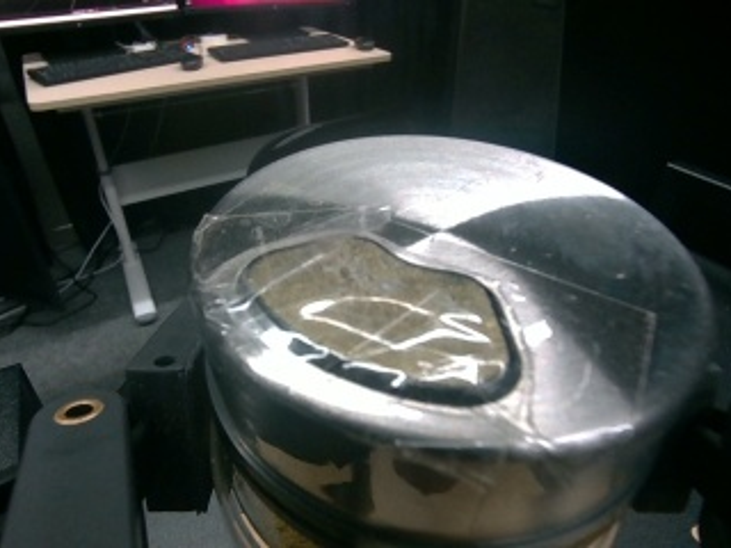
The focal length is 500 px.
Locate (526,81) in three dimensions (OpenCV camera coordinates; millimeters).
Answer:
(405, -487, 1257)

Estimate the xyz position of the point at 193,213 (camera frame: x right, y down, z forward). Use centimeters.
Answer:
(-70.3, -24.6, 200.1)

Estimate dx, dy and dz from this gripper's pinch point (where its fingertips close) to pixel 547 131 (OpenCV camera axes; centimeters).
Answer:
(47.2, -38.4, 120.4)

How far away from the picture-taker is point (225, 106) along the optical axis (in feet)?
6.127

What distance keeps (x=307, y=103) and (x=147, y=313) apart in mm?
1003

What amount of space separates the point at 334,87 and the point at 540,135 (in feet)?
3.027

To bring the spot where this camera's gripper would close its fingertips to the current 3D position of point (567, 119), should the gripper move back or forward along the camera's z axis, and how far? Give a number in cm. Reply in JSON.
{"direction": "forward", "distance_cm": 112.4}

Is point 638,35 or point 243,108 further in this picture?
point 243,108

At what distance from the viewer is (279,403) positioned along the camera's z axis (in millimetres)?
60

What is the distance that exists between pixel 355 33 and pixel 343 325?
6.759 feet

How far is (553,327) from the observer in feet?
0.231

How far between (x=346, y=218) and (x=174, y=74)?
1.471 m

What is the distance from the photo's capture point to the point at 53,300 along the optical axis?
4.865ft

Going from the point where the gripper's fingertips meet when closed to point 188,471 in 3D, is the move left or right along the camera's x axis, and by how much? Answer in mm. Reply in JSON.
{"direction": "left", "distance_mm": 34}

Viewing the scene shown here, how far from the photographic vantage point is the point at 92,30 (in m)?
1.572

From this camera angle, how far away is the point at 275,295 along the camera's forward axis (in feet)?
0.236

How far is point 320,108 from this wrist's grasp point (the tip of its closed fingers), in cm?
200.3

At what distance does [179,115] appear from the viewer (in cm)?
180.3

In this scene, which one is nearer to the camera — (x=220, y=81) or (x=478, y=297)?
(x=478, y=297)

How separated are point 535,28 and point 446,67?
226 mm

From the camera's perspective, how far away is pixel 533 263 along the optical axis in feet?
0.262

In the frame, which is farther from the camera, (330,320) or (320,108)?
(320,108)

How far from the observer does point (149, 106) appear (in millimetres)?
1737

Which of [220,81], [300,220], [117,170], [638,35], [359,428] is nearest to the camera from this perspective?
[359,428]

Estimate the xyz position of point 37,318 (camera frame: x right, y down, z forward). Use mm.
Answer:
(-1057, 144, 1560)

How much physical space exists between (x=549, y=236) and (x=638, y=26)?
3.825ft

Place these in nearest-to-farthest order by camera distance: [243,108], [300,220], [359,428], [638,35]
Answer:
[359,428] < [300,220] < [638,35] < [243,108]
